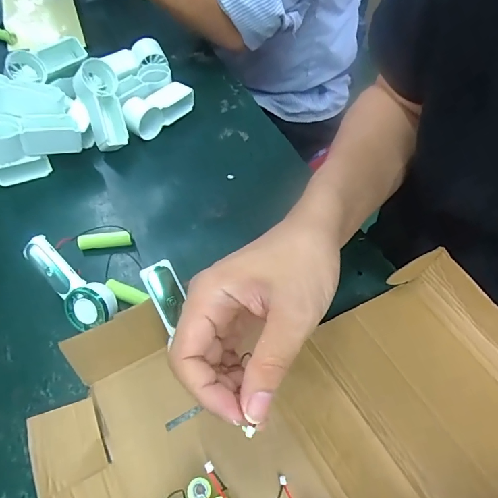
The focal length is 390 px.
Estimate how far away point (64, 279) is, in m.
0.320
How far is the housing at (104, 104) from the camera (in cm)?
43.7
